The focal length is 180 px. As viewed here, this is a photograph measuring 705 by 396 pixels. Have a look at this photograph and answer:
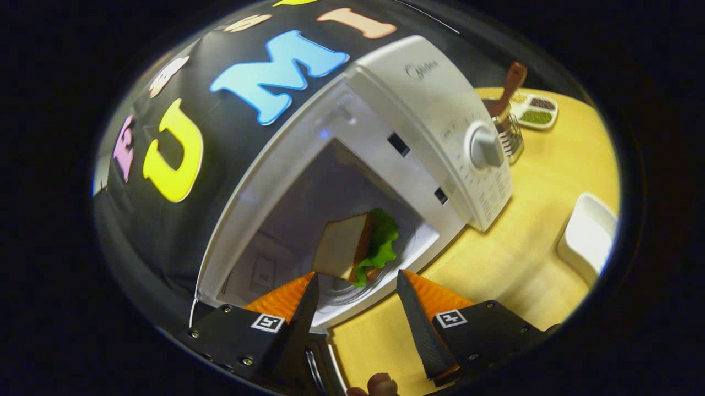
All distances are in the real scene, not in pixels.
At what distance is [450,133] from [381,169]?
0.207ft

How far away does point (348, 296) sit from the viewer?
0.246 metres

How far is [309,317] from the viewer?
0.094m

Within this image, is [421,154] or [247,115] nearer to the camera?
[421,154]

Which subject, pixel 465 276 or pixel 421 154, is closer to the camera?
pixel 421 154

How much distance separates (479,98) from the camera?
9.7 cm

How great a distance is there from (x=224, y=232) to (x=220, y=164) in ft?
1.268

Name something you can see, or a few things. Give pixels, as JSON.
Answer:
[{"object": "metal utensil holder", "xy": [509, 137]}, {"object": "sandwich", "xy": [352, 247]}, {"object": "white dish", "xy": [586, 236]}, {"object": "glass turntable", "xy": [344, 291]}]

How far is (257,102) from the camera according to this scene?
342mm

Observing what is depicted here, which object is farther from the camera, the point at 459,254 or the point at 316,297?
the point at 459,254

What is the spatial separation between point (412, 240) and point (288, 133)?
8.20 inches

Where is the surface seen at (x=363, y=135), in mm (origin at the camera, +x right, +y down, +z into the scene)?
(7, -54, 118)

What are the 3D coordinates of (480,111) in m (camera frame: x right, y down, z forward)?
(0.108, -0.087, 0.102)

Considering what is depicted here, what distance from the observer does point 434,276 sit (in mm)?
214

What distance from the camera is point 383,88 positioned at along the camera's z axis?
0.270ft

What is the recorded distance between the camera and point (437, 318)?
6.1 centimetres

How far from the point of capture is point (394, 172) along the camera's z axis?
0.141m
